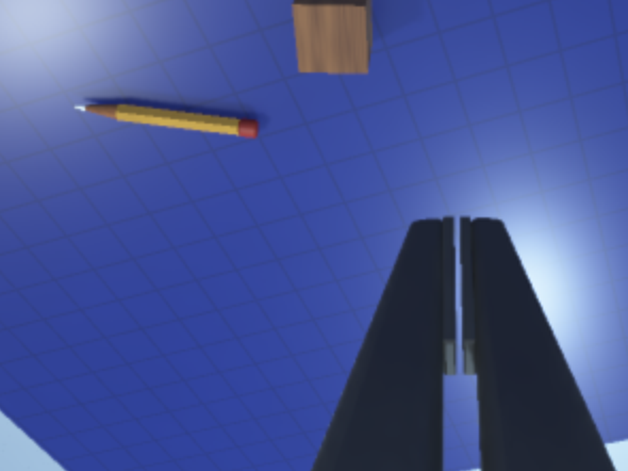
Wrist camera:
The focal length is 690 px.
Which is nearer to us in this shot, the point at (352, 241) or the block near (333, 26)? That would be the block near (333, 26).
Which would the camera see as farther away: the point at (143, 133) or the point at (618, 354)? The more distant is the point at (618, 354).
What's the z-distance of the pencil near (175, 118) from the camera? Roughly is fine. The depth is 40 centimetres.
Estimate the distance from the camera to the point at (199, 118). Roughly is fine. Around 40 centimetres.
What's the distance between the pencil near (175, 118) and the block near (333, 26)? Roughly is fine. It's about 12 centimetres.
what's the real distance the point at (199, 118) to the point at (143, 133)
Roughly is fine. Around 4 centimetres.
